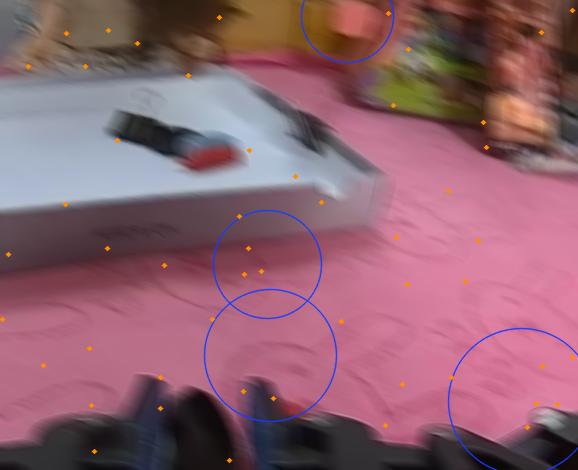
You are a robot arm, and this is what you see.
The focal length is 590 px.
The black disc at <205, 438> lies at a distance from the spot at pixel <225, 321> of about 9 centimeters.
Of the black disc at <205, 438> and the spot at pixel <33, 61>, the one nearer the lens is the black disc at <205, 438>.
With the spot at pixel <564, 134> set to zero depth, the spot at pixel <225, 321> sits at -34 centimeters.
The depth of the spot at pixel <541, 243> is 37 centimeters.
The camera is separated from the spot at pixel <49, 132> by 40 centimeters.
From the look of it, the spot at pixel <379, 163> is 45 centimeters from the camera.
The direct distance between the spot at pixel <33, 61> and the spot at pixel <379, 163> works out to 30 centimeters.
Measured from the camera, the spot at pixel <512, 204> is 42 centimeters away.
